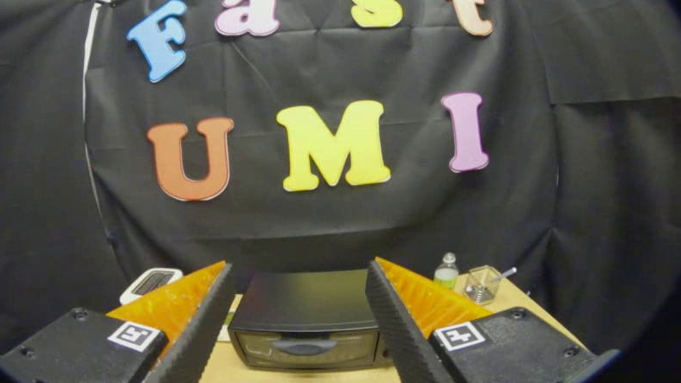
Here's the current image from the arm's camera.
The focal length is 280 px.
Question: Judge whether the toaster oven @ <306, 322> lies more than 750 millimeters away from the camera. True or false?
Answer: False.

Question: Estimate the distance between the camera and the spot at <347, 74>.
Answer: Around 843 millimeters.

Question: For this image, determine the depth of the spot at <335, 49>.
Answer: Around 822 millimeters.

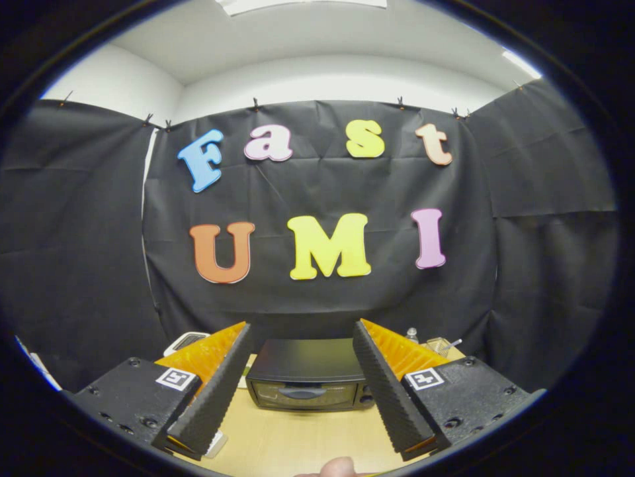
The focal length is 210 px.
Question: Judge whether the small bottle @ <411, 334> lies more than 270 millimeters away from the camera. True or false?
Answer: True.

Question: Estimate the distance between the camera and the spot at <313, 301>.
Answer: Around 879 millimeters.

Question: For this image, determine the depth of the black toaster oven @ <307, 375>.
Answer: Around 426 millimeters.

